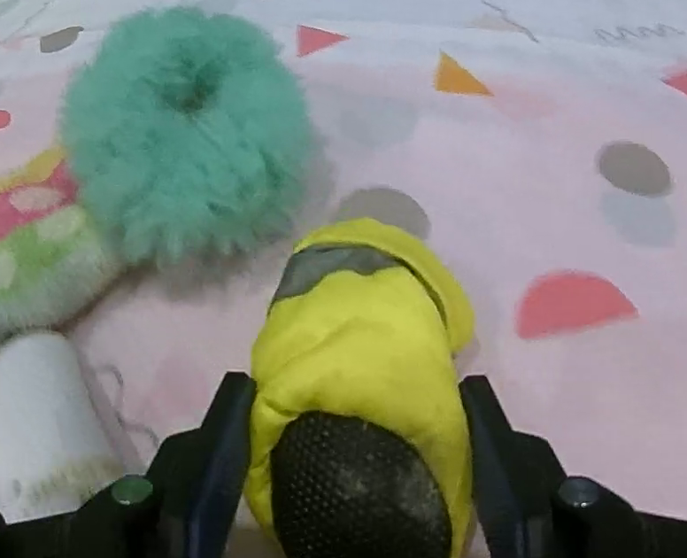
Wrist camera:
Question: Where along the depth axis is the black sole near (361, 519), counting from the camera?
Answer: About 0.089 m.

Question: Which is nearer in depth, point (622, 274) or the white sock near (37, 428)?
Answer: The white sock near (37, 428).

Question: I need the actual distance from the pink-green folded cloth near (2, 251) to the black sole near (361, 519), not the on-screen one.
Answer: About 0.127 m.

